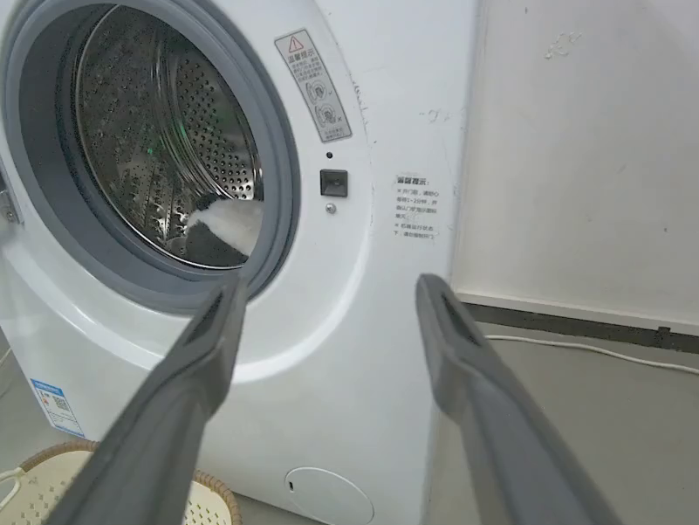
**Question:** What margin of depth does the wall at pixel (636, 169) have over the point at (228, 504)?
**Answer:** Approx. 29.3 centimeters

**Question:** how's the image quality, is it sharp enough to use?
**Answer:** It's evenly lit and clear enough to use, though a bit soft, with small text hard to read.

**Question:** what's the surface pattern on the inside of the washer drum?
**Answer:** Lots of small round holes in shiny metal

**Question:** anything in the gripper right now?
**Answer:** No, it's empty

**Question:** Tell me the distance from the viewpoint to the point at (122, 249).
**Answer:** Approx. 51.8 centimeters

